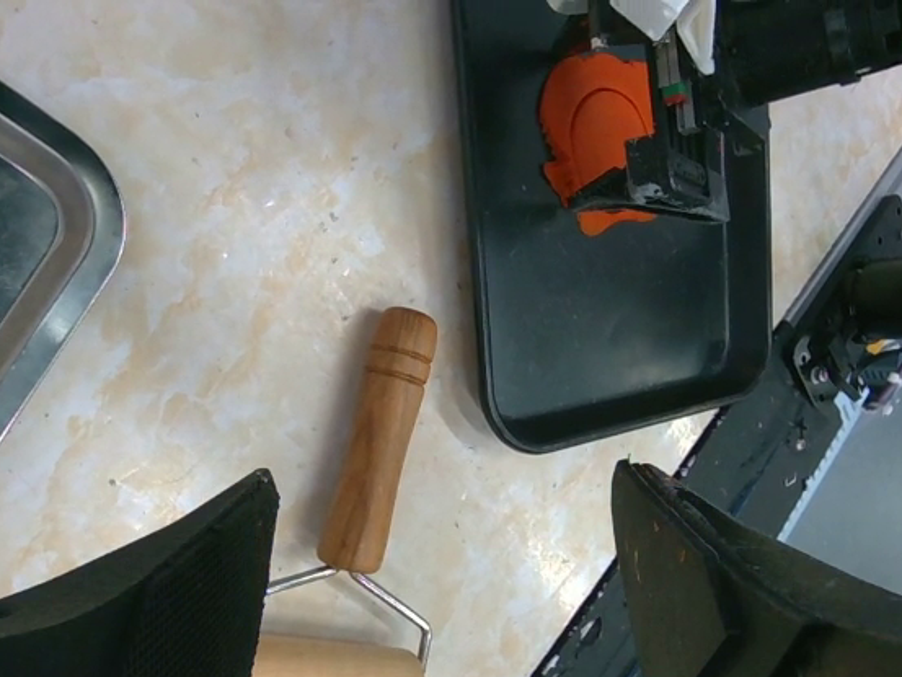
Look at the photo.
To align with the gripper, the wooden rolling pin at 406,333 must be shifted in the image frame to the right.
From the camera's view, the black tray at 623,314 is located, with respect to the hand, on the right.
